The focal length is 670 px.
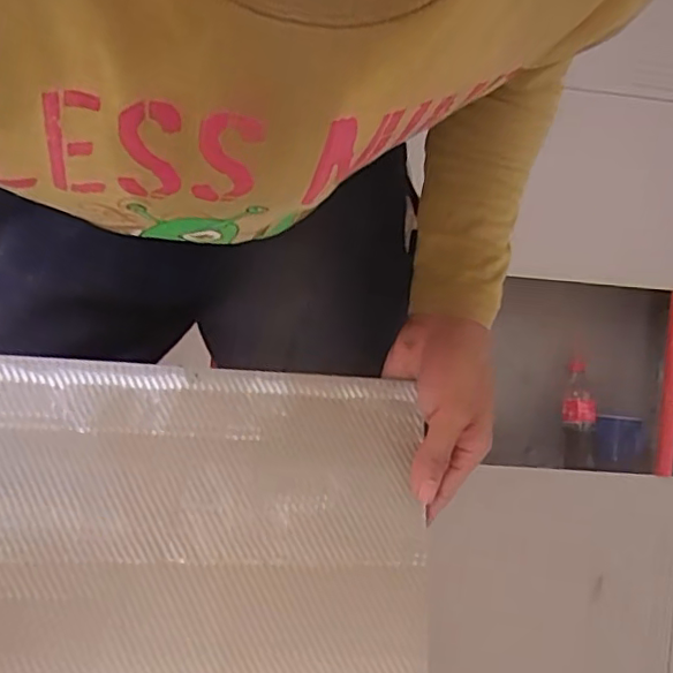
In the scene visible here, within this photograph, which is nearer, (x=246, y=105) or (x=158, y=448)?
(x=246, y=105)

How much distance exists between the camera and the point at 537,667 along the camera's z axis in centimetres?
106.6

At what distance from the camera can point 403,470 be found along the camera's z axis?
441mm

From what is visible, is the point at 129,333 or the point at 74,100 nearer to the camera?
the point at 74,100

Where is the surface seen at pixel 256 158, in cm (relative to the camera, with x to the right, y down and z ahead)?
(-3.0, -6.7, 25.1)

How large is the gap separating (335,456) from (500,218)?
0.20 meters

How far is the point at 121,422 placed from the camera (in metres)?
0.42

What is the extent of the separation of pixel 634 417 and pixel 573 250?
30.8cm

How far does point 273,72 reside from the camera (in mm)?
219

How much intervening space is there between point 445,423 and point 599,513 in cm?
79.3

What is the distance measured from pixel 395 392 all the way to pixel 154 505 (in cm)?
17.2

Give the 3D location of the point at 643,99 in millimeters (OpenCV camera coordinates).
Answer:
(532, -410, 1158)

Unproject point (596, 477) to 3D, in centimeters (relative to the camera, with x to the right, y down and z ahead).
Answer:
(42.8, 23.3, 110.3)

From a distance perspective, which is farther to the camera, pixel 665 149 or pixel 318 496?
pixel 665 149

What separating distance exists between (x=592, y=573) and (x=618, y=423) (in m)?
0.24

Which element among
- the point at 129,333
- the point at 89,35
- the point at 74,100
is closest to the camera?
the point at 89,35

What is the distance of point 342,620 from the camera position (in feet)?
1.35

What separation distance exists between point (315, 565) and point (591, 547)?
0.81 m

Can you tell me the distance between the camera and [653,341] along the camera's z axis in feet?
3.86

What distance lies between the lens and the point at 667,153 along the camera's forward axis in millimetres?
1127

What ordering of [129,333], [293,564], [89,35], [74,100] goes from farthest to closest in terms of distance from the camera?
[129,333] → [293,564] → [74,100] → [89,35]

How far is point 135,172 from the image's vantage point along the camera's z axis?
0.25m

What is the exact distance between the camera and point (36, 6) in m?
0.19
